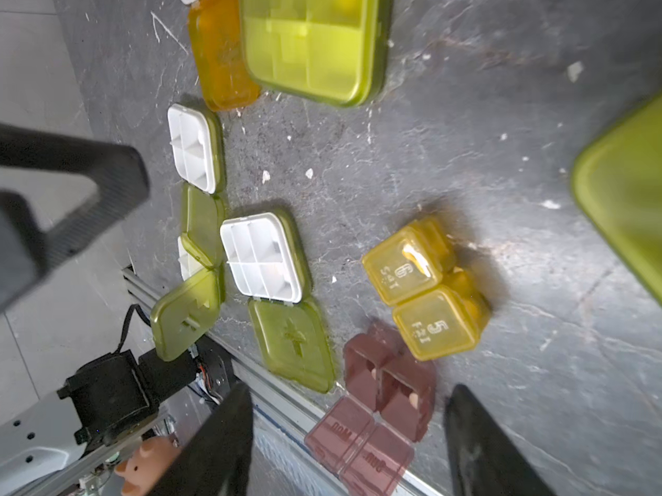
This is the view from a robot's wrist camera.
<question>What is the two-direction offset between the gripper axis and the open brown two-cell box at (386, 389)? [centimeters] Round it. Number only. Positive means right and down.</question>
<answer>[+2, +11]</answer>
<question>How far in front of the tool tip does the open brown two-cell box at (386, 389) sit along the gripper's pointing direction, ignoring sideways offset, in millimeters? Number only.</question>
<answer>81</answer>
